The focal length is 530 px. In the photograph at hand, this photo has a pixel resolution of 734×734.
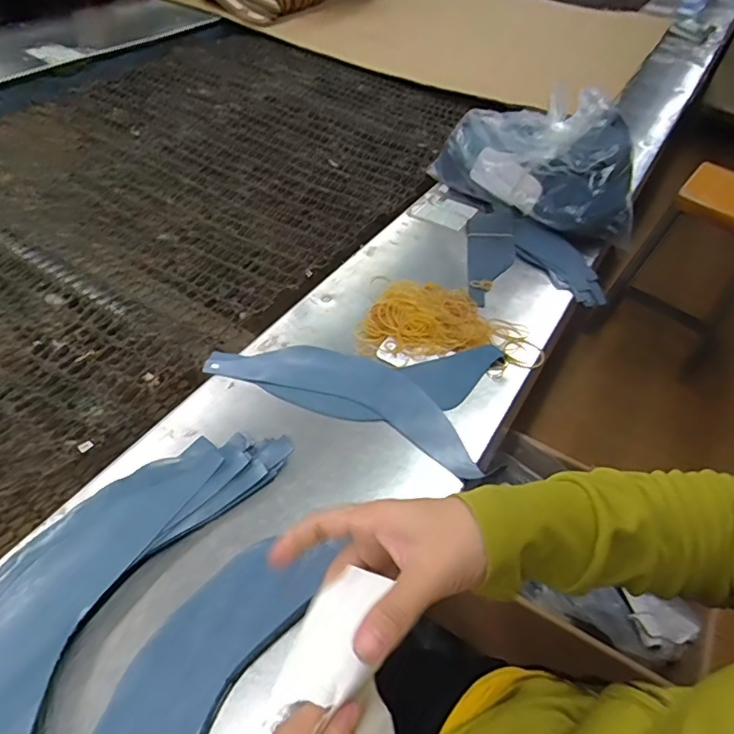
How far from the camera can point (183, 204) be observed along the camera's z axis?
0.787 metres

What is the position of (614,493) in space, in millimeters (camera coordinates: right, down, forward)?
(154, 79, 329)

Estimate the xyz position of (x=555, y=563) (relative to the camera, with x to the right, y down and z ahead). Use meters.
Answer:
(0.109, 0.114, 0.307)

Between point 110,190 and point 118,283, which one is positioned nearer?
point 118,283

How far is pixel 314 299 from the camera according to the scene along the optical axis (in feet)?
2.004

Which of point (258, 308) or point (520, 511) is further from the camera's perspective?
point (258, 308)

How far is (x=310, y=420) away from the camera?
49.8cm

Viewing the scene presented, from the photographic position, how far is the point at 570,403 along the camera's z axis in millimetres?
1944

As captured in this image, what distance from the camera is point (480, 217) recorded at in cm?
75.0

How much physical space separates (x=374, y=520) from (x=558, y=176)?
550mm

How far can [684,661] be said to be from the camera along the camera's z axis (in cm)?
85.8

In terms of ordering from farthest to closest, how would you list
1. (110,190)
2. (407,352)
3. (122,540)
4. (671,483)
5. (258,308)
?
1. (110,190)
2. (258,308)
3. (407,352)
4. (122,540)
5. (671,483)

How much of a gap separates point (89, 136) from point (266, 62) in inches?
17.89

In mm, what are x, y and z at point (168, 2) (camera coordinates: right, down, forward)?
(-487, -893, 1297)

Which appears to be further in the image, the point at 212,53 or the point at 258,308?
the point at 212,53

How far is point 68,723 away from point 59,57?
1.139 metres

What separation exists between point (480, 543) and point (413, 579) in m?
0.039

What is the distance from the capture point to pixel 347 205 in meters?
0.822

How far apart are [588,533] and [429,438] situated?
20.2cm

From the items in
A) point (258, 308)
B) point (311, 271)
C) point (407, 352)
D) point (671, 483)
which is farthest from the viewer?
point (311, 271)

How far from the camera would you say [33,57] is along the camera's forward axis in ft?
3.289

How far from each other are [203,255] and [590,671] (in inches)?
33.00

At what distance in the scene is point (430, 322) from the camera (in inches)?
22.84
